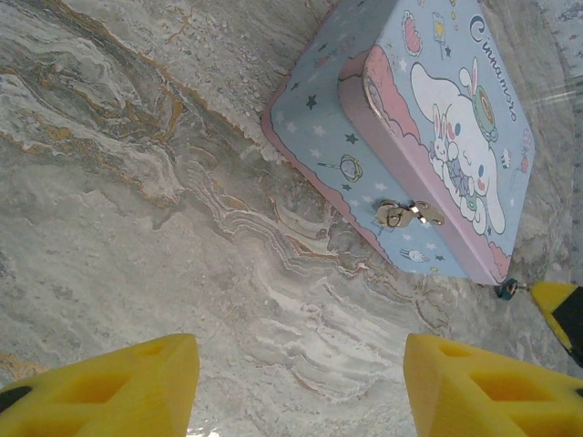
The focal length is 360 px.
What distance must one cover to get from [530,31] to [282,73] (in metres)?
0.482

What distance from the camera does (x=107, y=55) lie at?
0.479ft

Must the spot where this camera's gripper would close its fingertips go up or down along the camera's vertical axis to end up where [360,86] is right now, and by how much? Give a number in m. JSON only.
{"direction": "up", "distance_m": 0.086}

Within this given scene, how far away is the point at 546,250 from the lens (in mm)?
529

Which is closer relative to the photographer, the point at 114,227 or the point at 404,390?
the point at 114,227

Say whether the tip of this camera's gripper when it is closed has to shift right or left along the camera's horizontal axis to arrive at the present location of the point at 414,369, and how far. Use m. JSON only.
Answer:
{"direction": "right", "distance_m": 0.028}

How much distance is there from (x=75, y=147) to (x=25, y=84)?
2.6 cm

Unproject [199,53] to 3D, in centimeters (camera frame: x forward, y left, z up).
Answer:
(17.3, 4.4, 8.0)

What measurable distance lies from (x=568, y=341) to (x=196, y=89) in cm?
37.3

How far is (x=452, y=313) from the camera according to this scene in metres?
0.338

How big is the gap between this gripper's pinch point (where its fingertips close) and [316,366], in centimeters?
14.0

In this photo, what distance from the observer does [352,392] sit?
9.54 inches

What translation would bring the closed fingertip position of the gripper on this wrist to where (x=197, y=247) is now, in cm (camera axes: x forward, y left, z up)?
(7.8, 4.6, 2.1)

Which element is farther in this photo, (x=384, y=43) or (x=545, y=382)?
(x=384, y=43)

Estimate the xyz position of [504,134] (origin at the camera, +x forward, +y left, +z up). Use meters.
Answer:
(0.228, -0.138, 0.054)

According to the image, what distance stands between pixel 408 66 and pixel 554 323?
0.997 ft

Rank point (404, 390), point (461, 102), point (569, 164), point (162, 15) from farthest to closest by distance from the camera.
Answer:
point (569, 164)
point (404, 390)
point (461, 102)
point (162, 15)

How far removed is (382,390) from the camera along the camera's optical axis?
263mm

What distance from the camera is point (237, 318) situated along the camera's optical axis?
0.604 feet

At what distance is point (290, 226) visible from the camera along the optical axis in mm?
208

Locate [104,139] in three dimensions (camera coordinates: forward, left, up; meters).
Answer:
(0.145, 0.076, 0.032)

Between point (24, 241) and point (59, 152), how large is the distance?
0.035m

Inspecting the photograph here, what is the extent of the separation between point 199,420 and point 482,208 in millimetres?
190

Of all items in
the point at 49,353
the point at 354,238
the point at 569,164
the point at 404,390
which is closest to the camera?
the point at 49,353

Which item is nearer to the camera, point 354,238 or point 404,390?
point 354,238

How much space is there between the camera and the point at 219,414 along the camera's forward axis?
0.580 ft

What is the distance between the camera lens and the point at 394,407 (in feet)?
0.900
